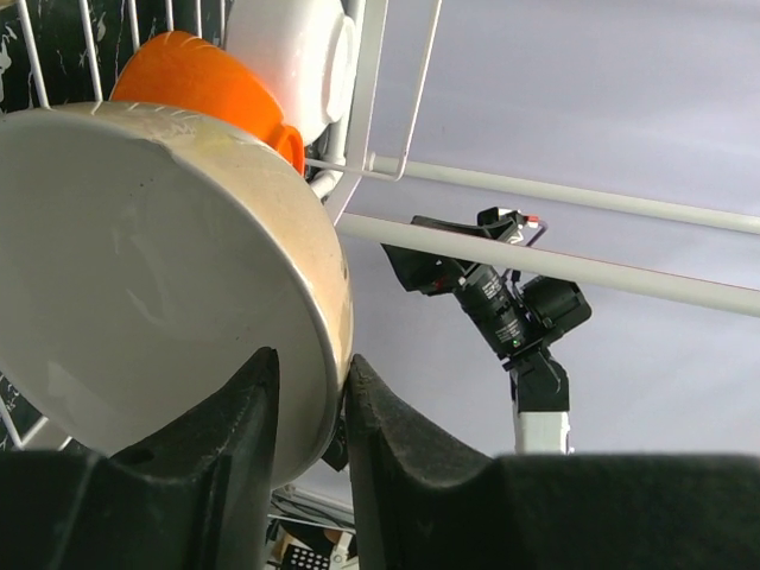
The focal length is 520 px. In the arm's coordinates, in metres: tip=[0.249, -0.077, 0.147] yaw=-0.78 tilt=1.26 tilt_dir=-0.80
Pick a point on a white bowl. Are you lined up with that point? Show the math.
White bowl: at (137, 240)
Spot straight below the gripper: (165, 310)
Gap right in the image ≈ 0.007 m (measured in the arm's xy plane; from this camera angle, the point appears left of the landing spot)
Gap up in the image ≈ 0.021 m
Image right, in the arm's axes = (cos(yaw), sin(yaw)) = (cos(-0.78), sin(-0.78)) = (0.711, -0.703)
Image up, in the arm's axes = (-sin(yaw), cos(yaw)) = (0.703, 0.711)
Move = gap right · image right + gap up · image up = 0.007 · (0.711, -0.703) + 0.021 · (0.703, 0.711) = (0.020, 0.010) m
New position = tip + move = (0.249, -0.077) + (0.020, 0.010) = (0.269, -0.067) m
Length of the move = √(0.020² + 0.010²) = 0.022 m
Lined up (within 0.02 m)? 0.022 ≥ 0.02, so no
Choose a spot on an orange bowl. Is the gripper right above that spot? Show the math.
Orange bowl: at (182, 74)
Spot straight below the gripper: (165, 310)
Gap right in the image ≈ 0.095 m
Gap up in the image ≈ 0.021 m
Image right, in the arm's axes = (cos(yaw), sin(yaw)) = (cos(-0.78), sin(-0.78)) = (0.711, -0.703)
Image up, in the arm's axes = (-sin(yaw), cos(yaw)) = (0.703, 0.711)
Move = gap right · image right + gap up · image up = 0.095 · (0.711, -0.703) + 0.021 · (0.703, 0.711) = (0.082, -0.052) m
New position = tip + move = (0.249, -0.077) + (0.082, -0.052) = (0.331, -0.129) m
Length of the move = √(0.082² + (-0.052)²) = 0.097 m
Lined up (within 0.02 m)? 0.097 ≥ 0.02, so no
